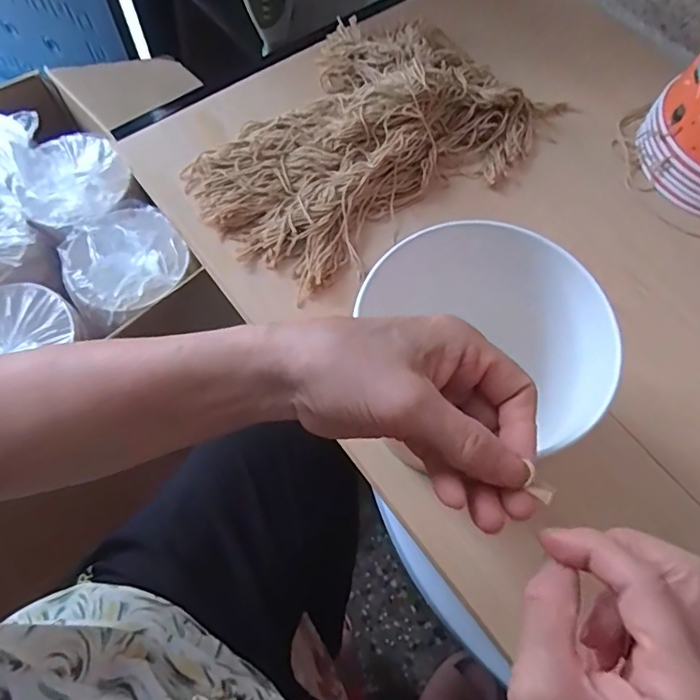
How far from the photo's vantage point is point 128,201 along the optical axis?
31.02 inches

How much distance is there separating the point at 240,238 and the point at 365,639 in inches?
30.58

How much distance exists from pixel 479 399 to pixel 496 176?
358mm

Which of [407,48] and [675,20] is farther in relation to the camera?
[675,20]

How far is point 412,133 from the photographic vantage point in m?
0.54

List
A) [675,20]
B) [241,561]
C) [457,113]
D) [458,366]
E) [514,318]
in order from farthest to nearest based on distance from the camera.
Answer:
[675,20] → [457,113] → [241,561] → [514,318] → [458,366]

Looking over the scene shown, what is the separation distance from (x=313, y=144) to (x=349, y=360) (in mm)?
365

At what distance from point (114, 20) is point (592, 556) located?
52.97 inches

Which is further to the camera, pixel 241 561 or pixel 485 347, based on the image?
pixel 241 561

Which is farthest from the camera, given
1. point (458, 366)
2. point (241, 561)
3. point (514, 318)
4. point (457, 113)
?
point (457, 113)

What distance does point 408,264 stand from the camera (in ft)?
1.17

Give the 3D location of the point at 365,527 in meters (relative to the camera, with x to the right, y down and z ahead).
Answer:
(0.030, 0.338, 1.044)

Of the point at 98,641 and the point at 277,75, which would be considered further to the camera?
the point at 277,75

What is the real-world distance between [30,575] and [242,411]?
313 millimetres

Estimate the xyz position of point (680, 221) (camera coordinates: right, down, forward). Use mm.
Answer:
(335, -131, 556)

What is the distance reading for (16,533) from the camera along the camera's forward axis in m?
0.43

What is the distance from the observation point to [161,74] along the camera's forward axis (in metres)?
1.04

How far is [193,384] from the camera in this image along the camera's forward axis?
0.28 meters

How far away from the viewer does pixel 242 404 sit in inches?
11.08

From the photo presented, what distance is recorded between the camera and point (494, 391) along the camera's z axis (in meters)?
0.27

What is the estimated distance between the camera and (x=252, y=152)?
54.0 centimetres

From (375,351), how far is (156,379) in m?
0.12

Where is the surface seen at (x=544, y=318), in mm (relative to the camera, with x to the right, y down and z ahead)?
(122, -20, 344)
